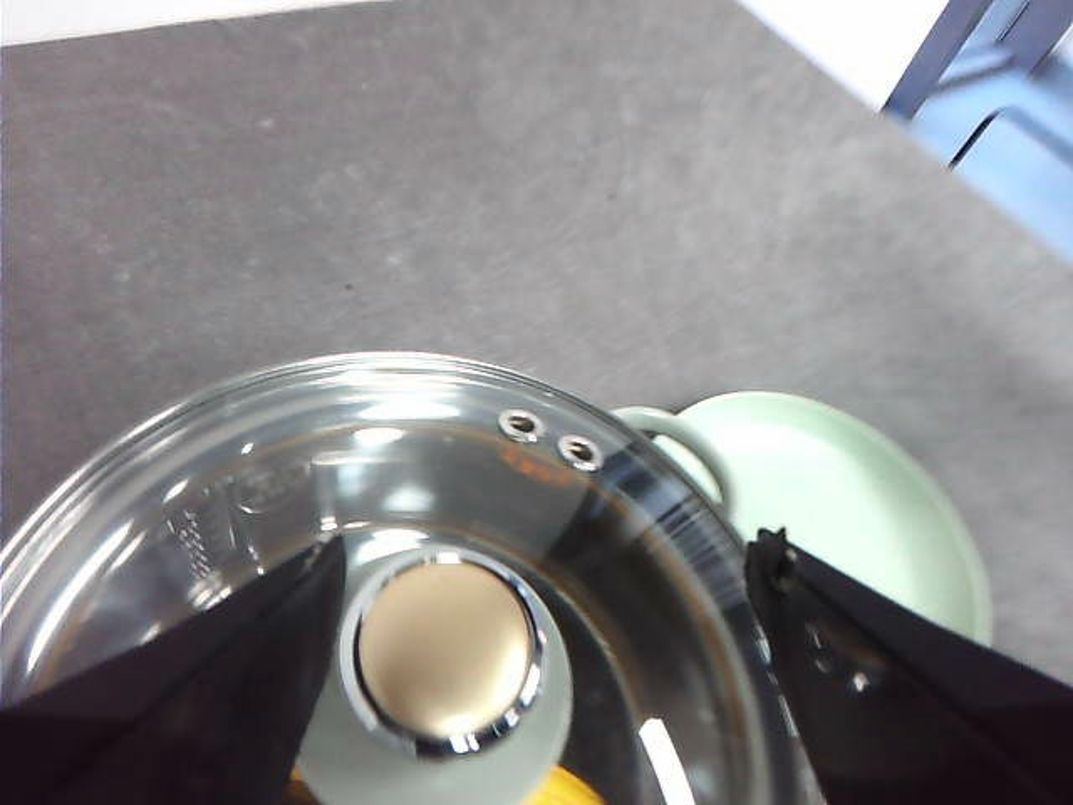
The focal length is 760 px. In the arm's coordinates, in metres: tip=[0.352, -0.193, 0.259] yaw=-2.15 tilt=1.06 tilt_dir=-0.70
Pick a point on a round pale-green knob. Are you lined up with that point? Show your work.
Round pale-green knob: pixel (445, 651)
Where the gripper would land, going straight down: (502, 665)
Gap right in the picture ≈ -0.013 m
Gap up in the picture ≈ 0.002 m
Picture right, in the arm's axes = (cos(yaw), sin(yaw)) = (cos(-2.15), sin(-2.15)) = (-0.547, -0.837)
Picture up, in the arm's axes = (-sin(yaw), cos(yaw)) = (0.837, -0.547)
Move = gap right * picture right + gap up * picture up = -0.013 * (-0.547, -0.837) + 0.002 * (0.837, -0.547) = (0.009, 0.010) m
Goal = tip + move = (0.352, -0.193) + (0.009, 0.010) = (0.361, -0.183) m
Length of the move = sqrt(0.009^2 + 0.010^2) = 0.013 m
Lined up (within 0.02 m)? 0.013 < 0.02, so yes
